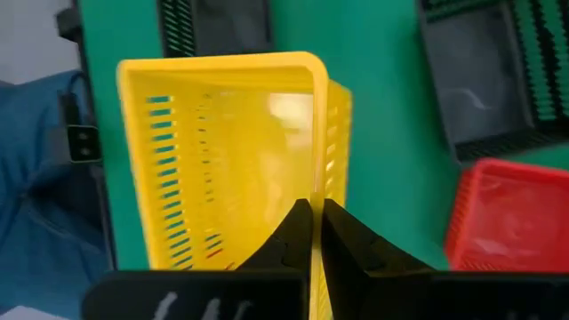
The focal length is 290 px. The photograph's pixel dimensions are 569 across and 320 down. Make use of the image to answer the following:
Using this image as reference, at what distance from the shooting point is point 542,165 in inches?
10.84

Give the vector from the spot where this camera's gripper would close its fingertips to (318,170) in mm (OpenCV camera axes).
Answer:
(0, -15, -15)

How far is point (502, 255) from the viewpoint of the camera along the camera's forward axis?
0.287 meters

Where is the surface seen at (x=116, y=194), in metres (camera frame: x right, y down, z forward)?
(-0.212, 0.043, 0.358)

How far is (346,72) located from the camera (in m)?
0.302

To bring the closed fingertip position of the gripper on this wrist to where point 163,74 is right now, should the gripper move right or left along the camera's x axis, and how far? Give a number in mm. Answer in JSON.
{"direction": "left", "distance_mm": 71}

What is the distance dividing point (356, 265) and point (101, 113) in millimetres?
389

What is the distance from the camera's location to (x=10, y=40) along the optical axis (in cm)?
116.3

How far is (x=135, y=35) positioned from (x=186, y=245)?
11.14 inches

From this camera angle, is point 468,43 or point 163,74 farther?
point 468,43

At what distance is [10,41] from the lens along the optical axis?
1.164 meters

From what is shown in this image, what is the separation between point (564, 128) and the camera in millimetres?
246

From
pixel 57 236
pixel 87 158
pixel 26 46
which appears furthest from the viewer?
pixel 26 46

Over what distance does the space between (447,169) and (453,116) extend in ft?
0.178

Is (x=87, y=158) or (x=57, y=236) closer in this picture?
(x=87, y=158)

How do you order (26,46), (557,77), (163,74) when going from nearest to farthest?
(163,74)
(557,77)
(26,46)

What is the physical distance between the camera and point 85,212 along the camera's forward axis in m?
0.714

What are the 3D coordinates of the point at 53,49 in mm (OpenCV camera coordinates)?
(-929, -444, 1134)

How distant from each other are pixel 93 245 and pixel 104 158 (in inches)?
17.04

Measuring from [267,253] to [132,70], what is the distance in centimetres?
11.8

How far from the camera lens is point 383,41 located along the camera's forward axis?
293 millimetres

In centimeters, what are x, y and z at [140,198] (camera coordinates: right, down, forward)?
(-7.9, 2.1, 15.6)

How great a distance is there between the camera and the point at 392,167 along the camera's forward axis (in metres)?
0.300

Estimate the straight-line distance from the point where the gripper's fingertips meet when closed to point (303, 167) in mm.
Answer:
67

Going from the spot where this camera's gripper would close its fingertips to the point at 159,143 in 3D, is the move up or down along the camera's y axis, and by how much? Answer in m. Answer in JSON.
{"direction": "up", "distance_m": 0.028}

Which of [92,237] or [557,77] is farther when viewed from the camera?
[92,237]

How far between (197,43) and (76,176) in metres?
0.594
